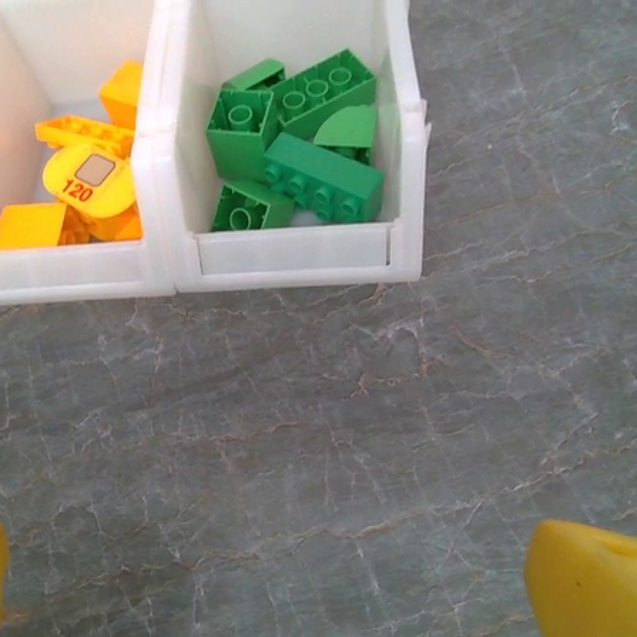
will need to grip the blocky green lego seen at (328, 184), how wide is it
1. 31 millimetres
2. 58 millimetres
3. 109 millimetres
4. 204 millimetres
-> 1
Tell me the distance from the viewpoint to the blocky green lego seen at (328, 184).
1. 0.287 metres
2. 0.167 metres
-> 1
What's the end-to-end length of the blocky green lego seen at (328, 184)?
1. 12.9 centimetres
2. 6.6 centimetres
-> 2
